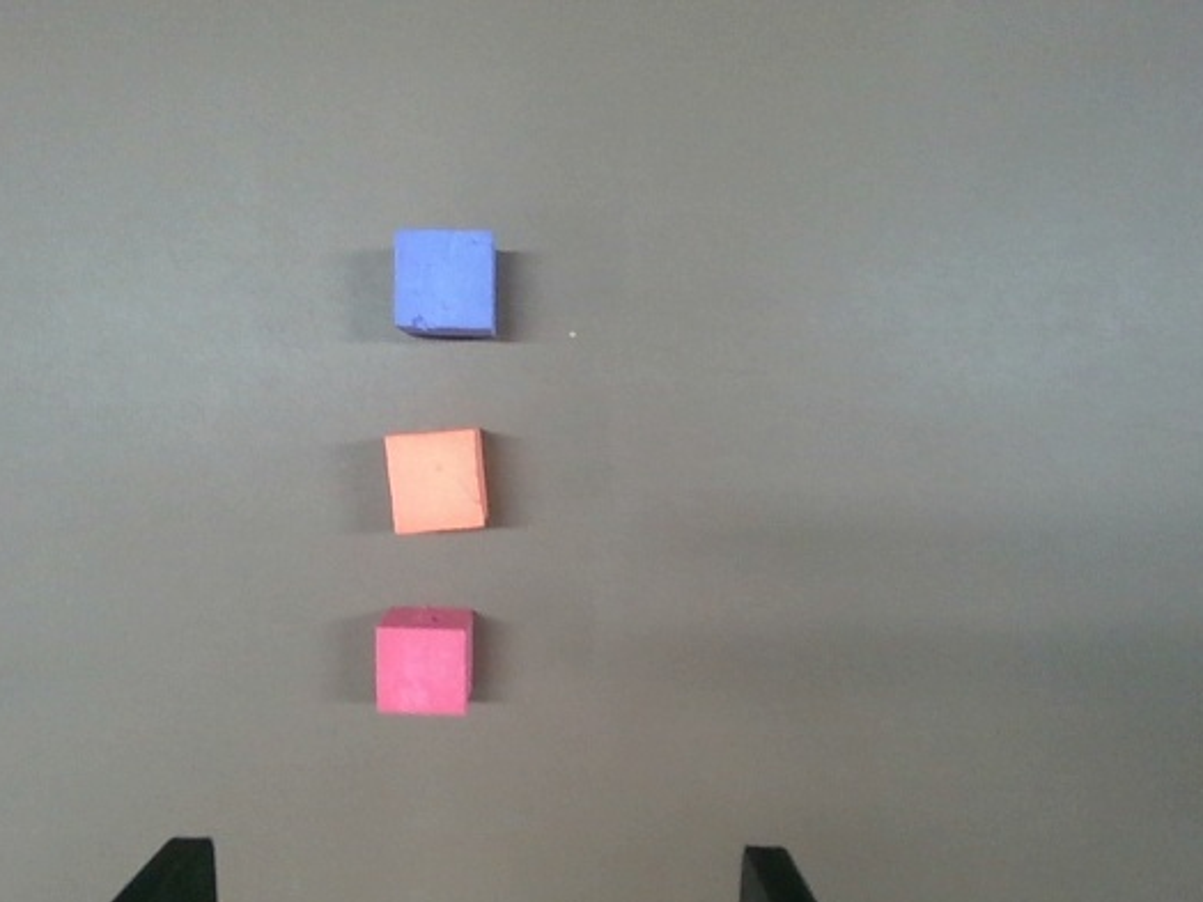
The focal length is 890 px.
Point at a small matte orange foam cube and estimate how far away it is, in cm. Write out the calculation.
Position in the image: (439, 480)
Endpoints: (432, 433), (441, 531)
Size in pixels = √((441 - 432)² + (531 - 433)²) = 98 px
Real size ≈ 6.3 cm
Distance = focal length × real size / size in pixels = 890 × 6.3 / 98 = 57.2 cm
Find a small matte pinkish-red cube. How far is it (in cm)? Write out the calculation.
Position in the image: (423, 643)
Endpoints: (377, 662), (471, 662)
Size in pixels = 471 - 377 = 94 px
Real size ≈ 6.3 cm
Distance = focal length × real size / size in pixels = 890 × 6.3 / 94 = 59.6 cm
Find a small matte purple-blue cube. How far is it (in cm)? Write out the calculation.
Position in the image: (444, 265)
Endpoints: (445, 230), (445, 336)
Size in pixels = 336 - 230 = 106 px
Real size ≈ 6.4 cm
Distance = focal length × real size / size in pixels = 890 × 6.4 / 106 = 53.7 cm
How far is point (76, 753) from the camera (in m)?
0.663
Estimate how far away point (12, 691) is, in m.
0.655
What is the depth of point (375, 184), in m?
0.596
